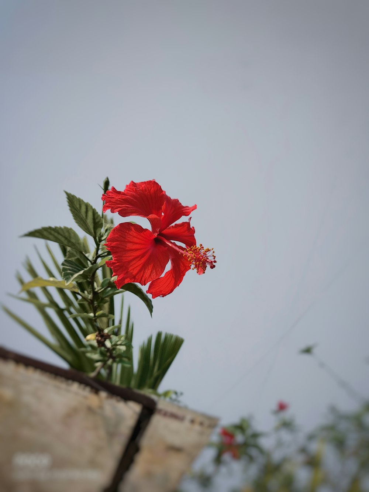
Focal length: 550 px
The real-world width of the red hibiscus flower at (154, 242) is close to 10.6 centimeters.
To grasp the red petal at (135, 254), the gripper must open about 5.1 centimeters.
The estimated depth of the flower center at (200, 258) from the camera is 53.4 centimeters.
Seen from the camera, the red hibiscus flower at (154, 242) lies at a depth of 54.0 centimeters.
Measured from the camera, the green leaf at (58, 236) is 46.8 centimeters away.
